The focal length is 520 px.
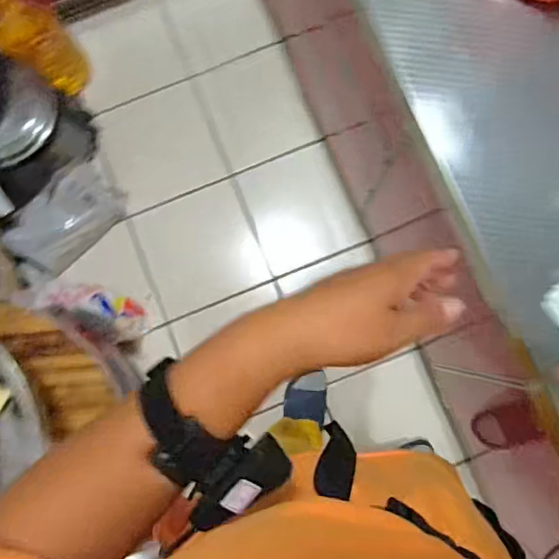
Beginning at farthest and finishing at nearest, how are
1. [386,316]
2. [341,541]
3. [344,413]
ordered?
[344,413] → [386,316] → [341,541]

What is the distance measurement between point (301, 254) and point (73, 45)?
0.764 meters

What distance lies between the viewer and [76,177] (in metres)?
1.218

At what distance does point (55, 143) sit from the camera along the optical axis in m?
1.182

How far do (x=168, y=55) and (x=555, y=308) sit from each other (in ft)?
4.099

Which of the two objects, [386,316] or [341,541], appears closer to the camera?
[341,541]

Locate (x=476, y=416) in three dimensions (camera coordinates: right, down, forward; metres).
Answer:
(0.452, 0.315, 1.206)

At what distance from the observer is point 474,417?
1.207m

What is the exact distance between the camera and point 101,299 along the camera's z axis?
1.185m

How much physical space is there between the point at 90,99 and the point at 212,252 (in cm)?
49.7

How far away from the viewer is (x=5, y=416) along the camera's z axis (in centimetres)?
68.3

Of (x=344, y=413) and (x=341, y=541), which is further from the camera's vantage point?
(x=344, y=413)

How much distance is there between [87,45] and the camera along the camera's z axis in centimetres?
131.6

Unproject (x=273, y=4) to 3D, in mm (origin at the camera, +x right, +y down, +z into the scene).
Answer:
(-16, -694, 1319)

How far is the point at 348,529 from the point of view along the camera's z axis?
30.1 centimetres

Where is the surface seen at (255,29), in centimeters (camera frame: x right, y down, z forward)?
(-6.3, -64.5, 134.6)

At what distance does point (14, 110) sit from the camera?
1113mm

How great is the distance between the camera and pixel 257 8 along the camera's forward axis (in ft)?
4.378

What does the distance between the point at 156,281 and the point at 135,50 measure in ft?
1.972

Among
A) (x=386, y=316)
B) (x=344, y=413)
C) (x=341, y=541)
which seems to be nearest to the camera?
(x=341, y=541)

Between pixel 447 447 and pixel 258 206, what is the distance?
2.443 ft

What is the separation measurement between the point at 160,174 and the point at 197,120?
17.3 cm
